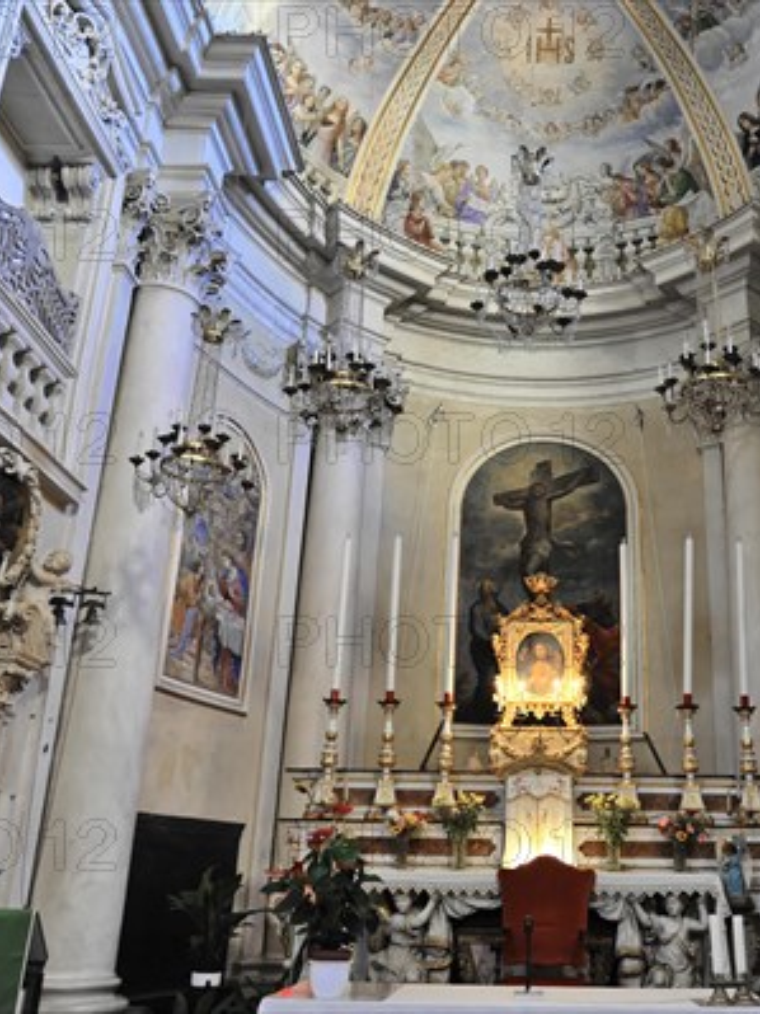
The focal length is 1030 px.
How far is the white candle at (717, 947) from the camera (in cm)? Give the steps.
Opposite edges: (715, 913), (722, 981)
Physical size ≈ 29.4 cm
Size in the image = √((722 − 715)² + (981 − 913)²) = 68 px
Depth = focal length × physical size / size in the image = 1030 × 29.4 / 68 = 445.3 cm
